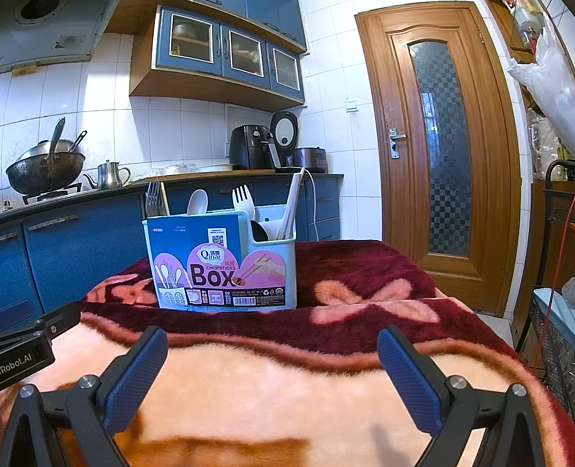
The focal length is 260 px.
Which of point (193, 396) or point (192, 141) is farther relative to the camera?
point (192, 141)

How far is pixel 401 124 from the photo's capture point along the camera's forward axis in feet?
4.242

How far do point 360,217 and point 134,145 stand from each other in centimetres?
137.4

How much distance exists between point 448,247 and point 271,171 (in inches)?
42.11

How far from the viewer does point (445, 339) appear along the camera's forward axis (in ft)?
0.621

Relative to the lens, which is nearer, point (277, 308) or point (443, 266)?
point (277, 308)

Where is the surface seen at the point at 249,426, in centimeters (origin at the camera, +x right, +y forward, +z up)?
(-2.2, 12.4, -11.8)

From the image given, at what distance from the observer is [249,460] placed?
0.097 m

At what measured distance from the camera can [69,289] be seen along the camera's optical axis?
0.492m

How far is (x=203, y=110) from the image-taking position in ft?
4.454

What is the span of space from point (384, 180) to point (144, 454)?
5.137ft

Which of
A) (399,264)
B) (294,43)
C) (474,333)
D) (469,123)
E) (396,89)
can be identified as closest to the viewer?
(474,333)

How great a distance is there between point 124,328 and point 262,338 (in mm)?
162

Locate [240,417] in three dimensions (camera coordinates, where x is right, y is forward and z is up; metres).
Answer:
(-0.029, 0.131, -0.117)

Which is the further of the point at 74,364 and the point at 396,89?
the point at 396,89

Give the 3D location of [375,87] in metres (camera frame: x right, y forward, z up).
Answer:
(0.547, 1.324, 0.900)

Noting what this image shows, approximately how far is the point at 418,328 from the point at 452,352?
0.049 meters

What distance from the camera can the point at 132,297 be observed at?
350 mm

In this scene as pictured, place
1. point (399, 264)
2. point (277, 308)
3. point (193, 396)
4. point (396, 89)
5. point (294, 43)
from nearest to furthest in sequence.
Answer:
point (193, 396) → point (277, 308) → point (399, 264) → point (396, 89) → point (294, 43)

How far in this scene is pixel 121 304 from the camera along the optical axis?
302 mm

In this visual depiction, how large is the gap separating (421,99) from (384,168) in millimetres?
495

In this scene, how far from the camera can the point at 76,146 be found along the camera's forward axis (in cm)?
57.0

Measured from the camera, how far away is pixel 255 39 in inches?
48.08
